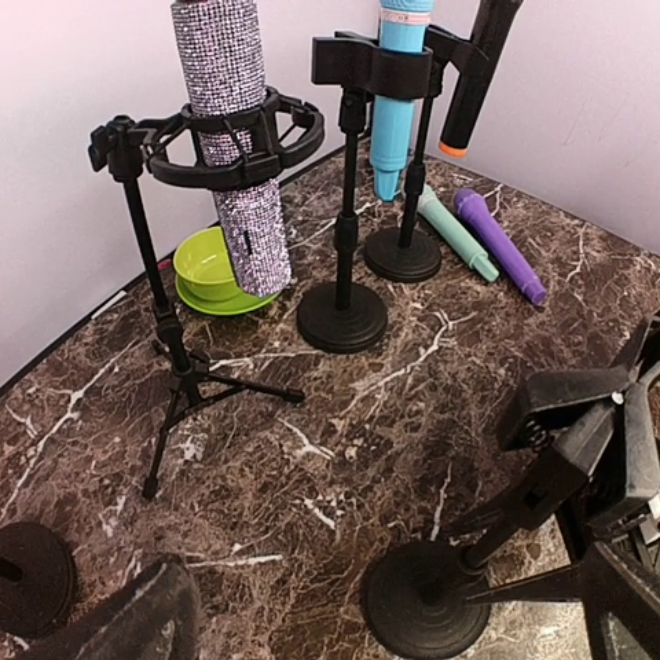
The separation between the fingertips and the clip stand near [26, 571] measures 0.42 meters.
